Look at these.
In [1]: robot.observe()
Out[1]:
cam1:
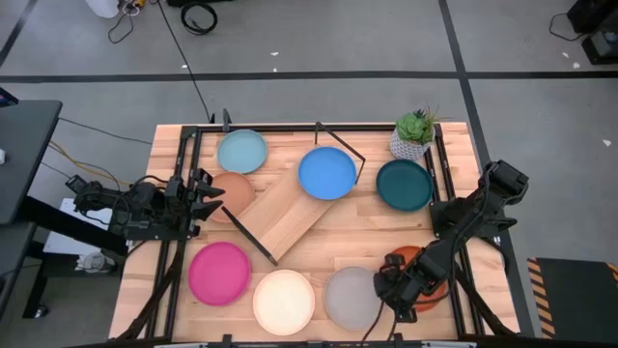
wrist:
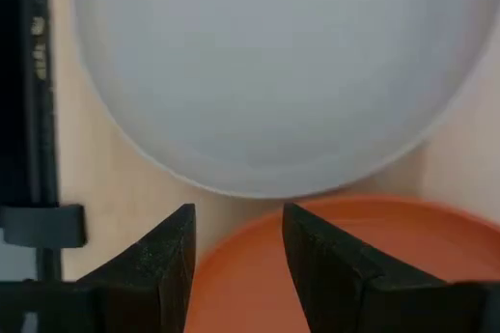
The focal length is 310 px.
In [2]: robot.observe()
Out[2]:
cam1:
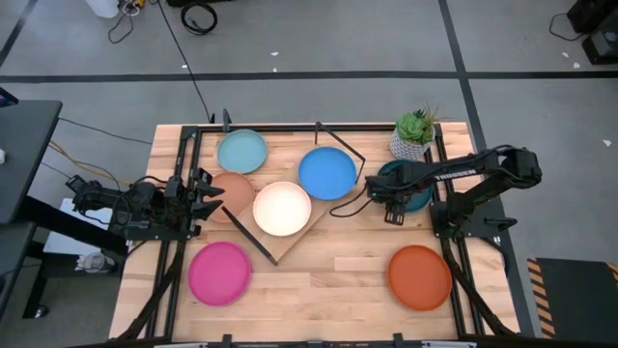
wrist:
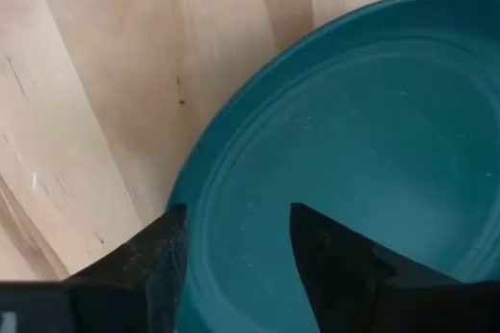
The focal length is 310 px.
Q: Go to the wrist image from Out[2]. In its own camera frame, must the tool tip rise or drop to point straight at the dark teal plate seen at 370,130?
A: up
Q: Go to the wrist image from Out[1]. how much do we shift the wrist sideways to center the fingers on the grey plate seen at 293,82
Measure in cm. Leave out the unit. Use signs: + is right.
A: +3.0
